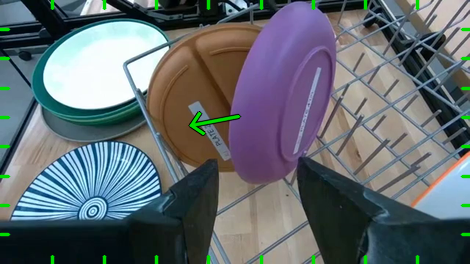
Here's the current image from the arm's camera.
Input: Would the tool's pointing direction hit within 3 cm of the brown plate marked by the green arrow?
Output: nope
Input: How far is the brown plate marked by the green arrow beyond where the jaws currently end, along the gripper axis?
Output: 14.0 cm
